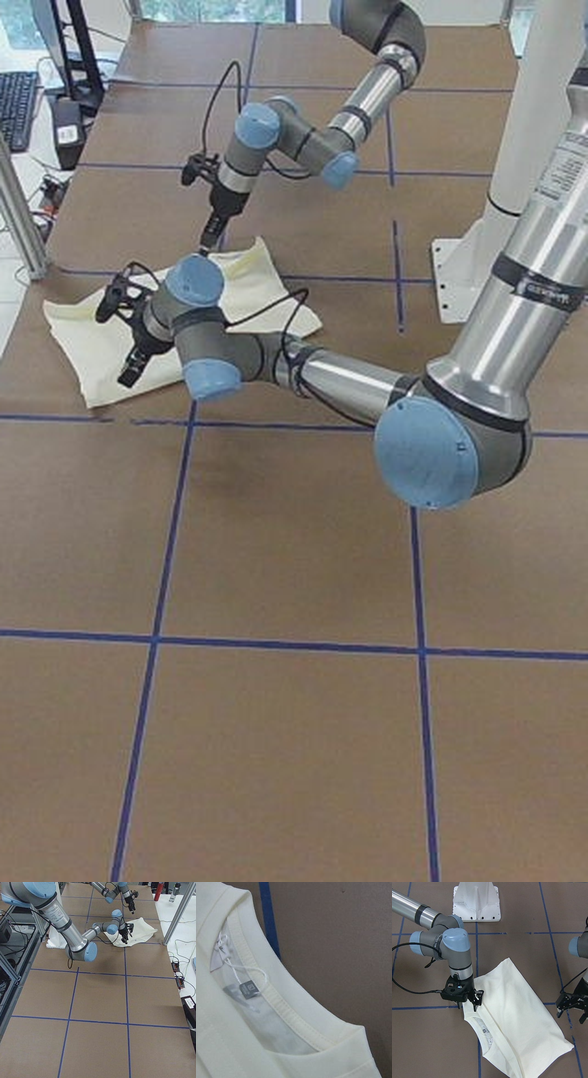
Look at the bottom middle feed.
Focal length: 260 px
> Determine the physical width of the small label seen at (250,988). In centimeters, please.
I'd say 1.3 centimeters.
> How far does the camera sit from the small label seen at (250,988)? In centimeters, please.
Around 22.5 centimeters.
